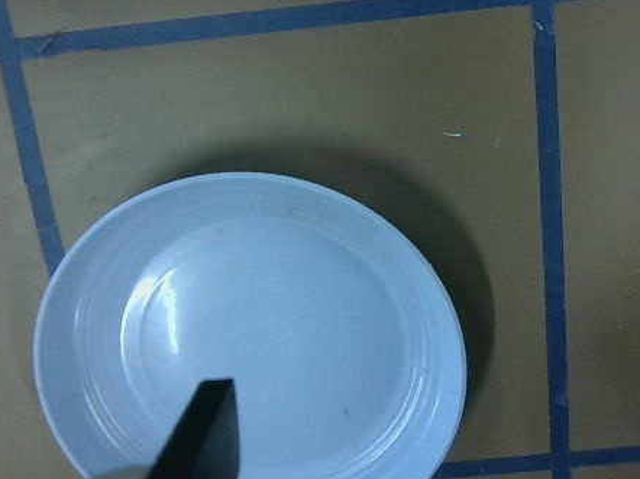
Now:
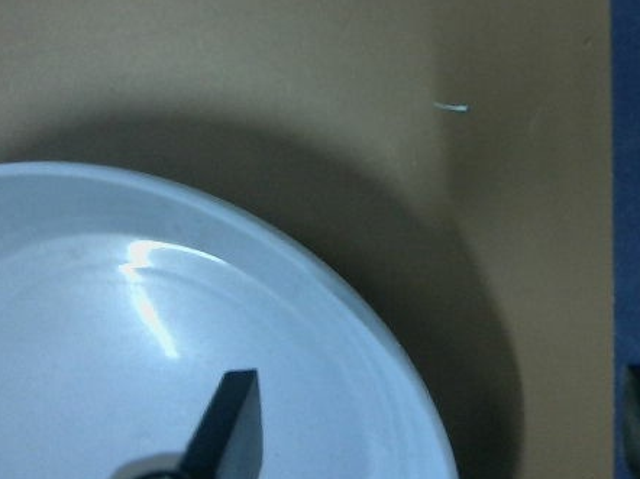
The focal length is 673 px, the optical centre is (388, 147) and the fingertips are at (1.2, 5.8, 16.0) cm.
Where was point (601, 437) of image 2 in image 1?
[538, 323]
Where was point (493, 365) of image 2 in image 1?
[476, 282]
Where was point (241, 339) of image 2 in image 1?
[327, 272]
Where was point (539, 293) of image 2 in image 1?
[502, 237]
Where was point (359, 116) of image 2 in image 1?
[401, 140]
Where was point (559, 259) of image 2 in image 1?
[512, 217]
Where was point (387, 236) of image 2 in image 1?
[416, 208]
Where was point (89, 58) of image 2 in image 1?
[242, 112]
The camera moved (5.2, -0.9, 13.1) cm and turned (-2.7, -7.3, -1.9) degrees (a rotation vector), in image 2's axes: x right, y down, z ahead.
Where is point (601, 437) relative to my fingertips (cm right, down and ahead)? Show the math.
In image 1: (538, 323)
Lens distortion: small
Without the rotation = (538, 323) rotated by (2.7, 7.3, 1.9) degrees = (623, 302)
Disparity in y = 302 - 437 = -135 px
Pixels from centre = 302 - 147 = 155 px
Depth = (focal length * move down - pixels from centre * move ahead) / disparity = (673 * (-0.9) - 155 * 13.1) / (-135) = (-605.7 - 2030.5) / (-135) = -2636.2 / (-135) = 19.5 cm
Right of the camera = (x - centre x) * depth / focal length = (601 - 388) * 19.5 / 673 = 6.2 cm
Down from the camera = (y - centre y) * depth / focal length = (437 - 147) * 19.5 / 673 = 8.4 cm
From the fingertips = (right, down, depth) - fingertips = (6.2, 8.4, 19.5) - (1.2, 5.8, 16.0) = (5.0, 2.6, 3.5) cm
Is that point where the fingertips would close? no
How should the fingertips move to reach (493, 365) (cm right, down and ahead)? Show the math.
In image 1: (476, 282)
Lens distortion: small
Without the rotation = (476, 282) rotated by (2.7, 7.3, 1.9) degrees = (560, 256)
Disparity in y = 256 - 365 = -109 px
Pixels from centre = 256 - 147 = 109 px
Depth = (focal length * move down - pixels from centre * move ahead) / disparity = (673 * (-0.9) - 109 * 13.1) / (-109) = (-605.7 - 1427.9) / (-109) = -2033.6 / (-109) = 18.7 cm
Right of the camera = (x - centre x) * depth / focal length = (493 - 388) * 18.7 / 673 = 2.9 cm
Down from the camera = (y - centre y) * depth / focal length = (365 - 147) * 18.7 / 673 = 6.1 cm
From the fingertips = (right, down, depth) - fingertips = (2.9, 6.1, 18.7) - (1.2, 5.8, 16.0) = (1.7, 0.3, 2.7) cm
Is that point where the fingertips would close? no
